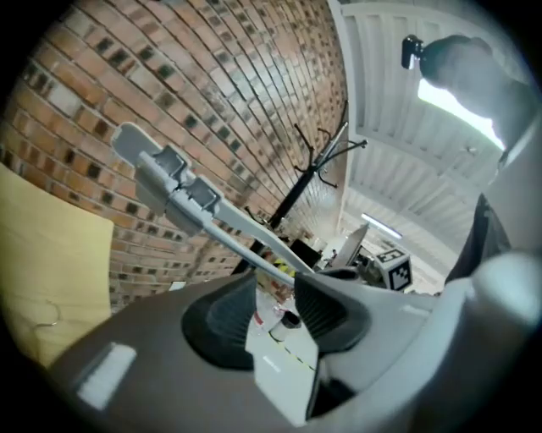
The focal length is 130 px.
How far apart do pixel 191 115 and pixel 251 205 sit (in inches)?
21.07

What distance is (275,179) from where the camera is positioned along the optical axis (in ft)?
2.58

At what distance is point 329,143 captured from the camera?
52.9cm

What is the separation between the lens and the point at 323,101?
0.70 m

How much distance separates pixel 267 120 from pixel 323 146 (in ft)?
2.25

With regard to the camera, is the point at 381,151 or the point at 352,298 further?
the point at 381,151

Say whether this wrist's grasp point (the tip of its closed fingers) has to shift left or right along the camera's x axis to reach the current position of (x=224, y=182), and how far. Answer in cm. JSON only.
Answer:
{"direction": "left", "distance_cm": 22.4}

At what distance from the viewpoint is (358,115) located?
132.6 centimetres

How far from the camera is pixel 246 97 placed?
0.40m

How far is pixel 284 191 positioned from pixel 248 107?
0.60m

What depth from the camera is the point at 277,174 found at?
0.77m

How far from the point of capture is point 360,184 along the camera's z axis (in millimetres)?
2721

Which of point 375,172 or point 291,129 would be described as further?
point 375,172

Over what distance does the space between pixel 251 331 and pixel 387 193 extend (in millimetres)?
3456

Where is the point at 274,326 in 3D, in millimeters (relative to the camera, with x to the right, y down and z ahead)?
(18, 1156, 1039)

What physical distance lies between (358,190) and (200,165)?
327.2 cm

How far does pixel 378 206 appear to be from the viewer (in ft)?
9.06

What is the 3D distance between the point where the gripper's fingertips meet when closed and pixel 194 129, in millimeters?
493

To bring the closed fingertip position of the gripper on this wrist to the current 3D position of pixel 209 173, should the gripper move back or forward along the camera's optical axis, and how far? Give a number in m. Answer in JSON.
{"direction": "forward", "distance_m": 0.363}

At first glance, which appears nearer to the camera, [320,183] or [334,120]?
[334,120]

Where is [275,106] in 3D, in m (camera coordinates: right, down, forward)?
(0.012, -0.506, 0.504)

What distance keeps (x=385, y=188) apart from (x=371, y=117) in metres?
1.65

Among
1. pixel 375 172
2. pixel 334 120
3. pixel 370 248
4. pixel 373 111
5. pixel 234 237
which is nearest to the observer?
pixel 234 237

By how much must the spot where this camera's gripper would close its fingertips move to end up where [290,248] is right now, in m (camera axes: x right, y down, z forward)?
(0.239, 0.433, 1.608)

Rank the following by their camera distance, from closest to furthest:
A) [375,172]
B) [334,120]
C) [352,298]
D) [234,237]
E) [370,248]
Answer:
1. [352,298]
2. [234,237]
3. [334,120]
4. [375,172]
5. [370,248]

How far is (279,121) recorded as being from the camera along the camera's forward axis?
0.57 meters

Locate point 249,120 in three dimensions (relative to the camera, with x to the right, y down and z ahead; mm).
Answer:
(-100, -391, 463)
